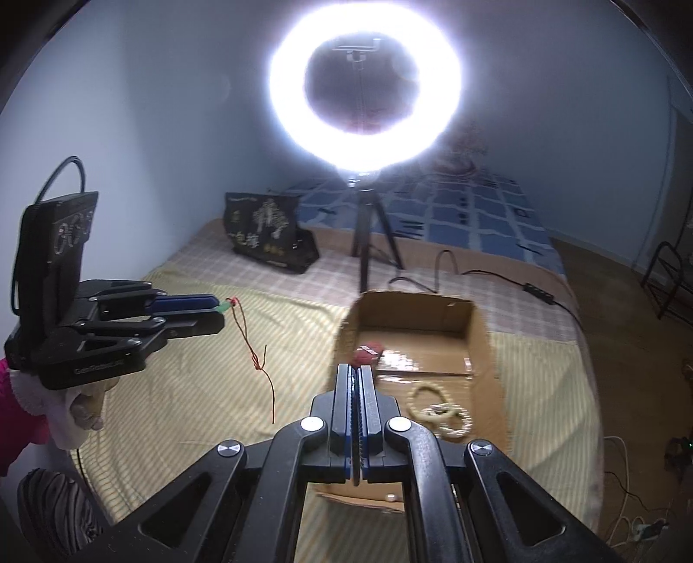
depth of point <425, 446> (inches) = 2.5
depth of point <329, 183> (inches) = 41.0
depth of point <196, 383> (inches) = 12.9
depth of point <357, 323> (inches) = 14.6
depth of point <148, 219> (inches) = 20.8
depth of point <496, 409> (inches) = 9.0
